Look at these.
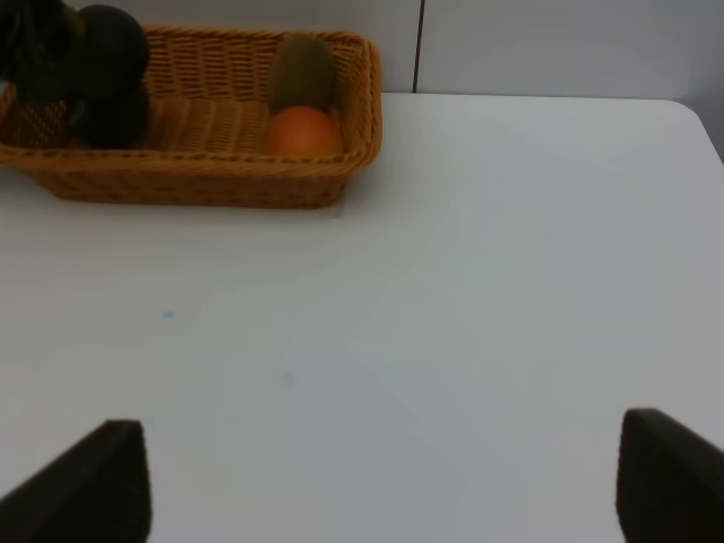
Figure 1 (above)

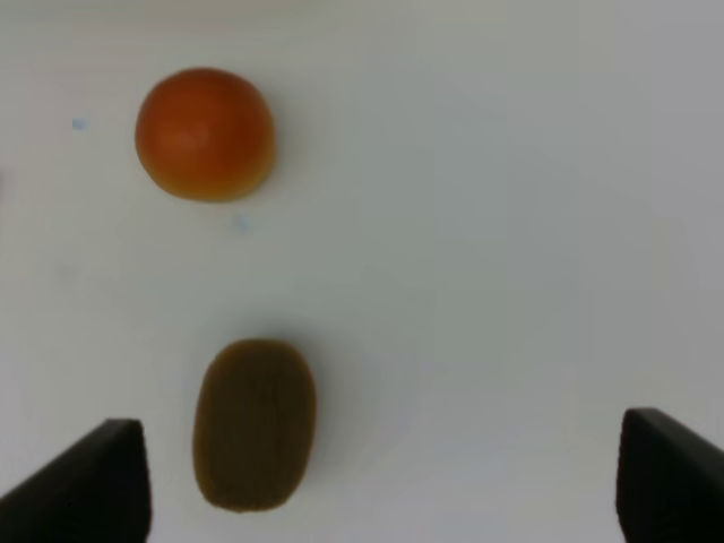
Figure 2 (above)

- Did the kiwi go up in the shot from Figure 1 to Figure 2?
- no
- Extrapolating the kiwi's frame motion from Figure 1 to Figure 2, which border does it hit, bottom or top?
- bottom
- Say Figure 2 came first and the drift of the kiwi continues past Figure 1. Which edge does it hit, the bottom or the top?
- the top
